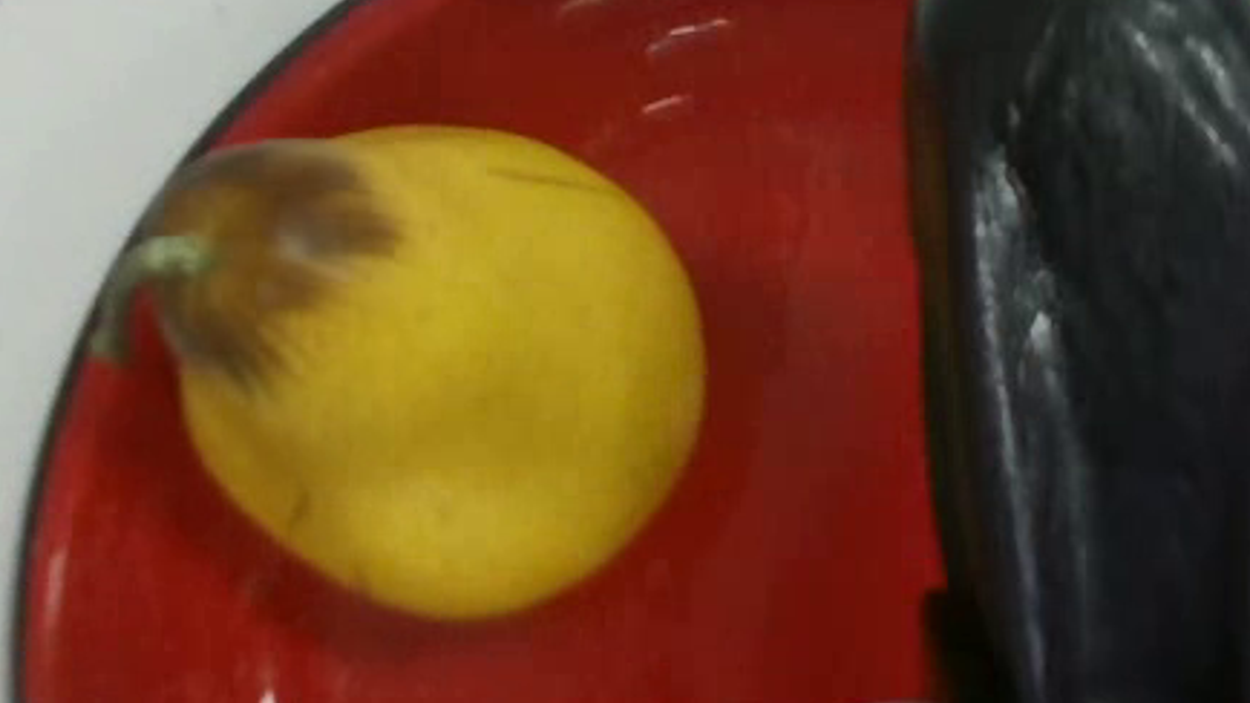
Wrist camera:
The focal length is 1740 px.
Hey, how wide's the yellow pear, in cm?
Approximately 7.3 cm.

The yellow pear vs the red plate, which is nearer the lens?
The yellow pear.

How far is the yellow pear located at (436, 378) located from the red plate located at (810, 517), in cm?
Approximately 8.1 cm.

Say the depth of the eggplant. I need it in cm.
Approximately 14.7 cm.

